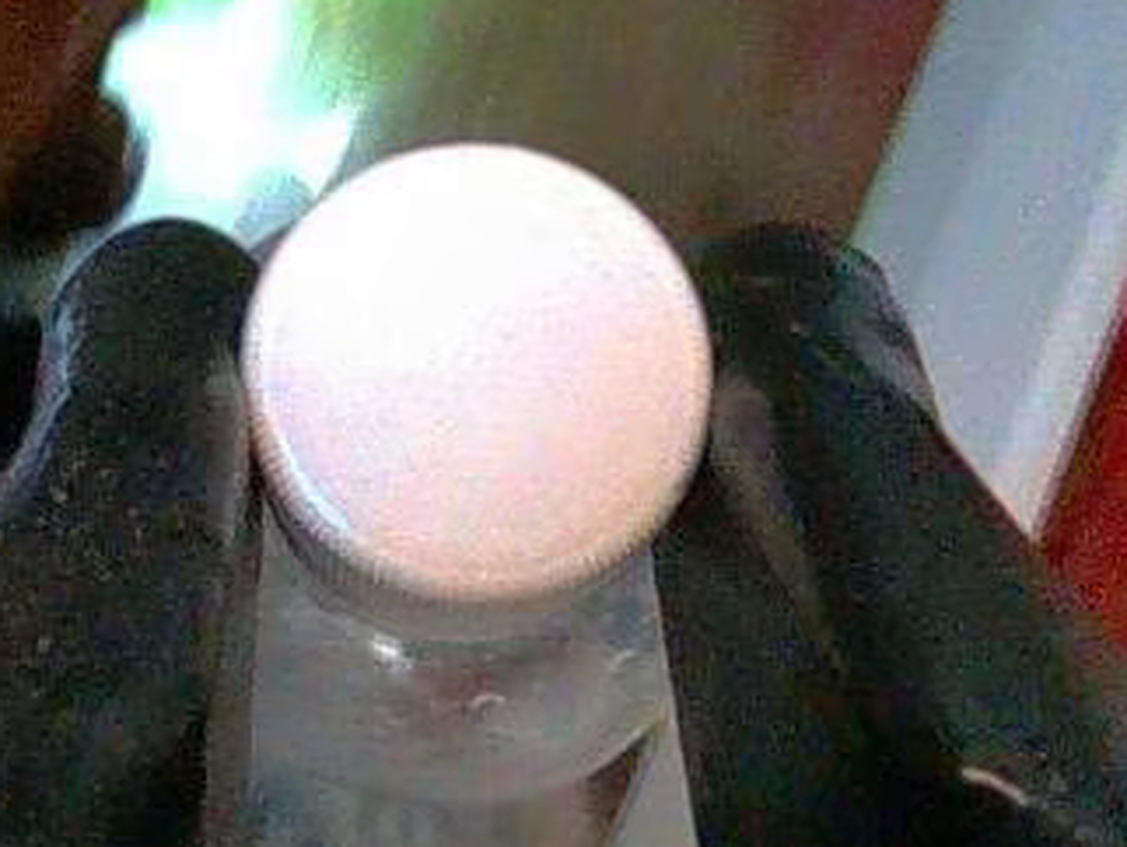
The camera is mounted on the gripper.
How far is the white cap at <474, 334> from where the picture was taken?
82mm

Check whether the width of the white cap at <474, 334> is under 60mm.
yes

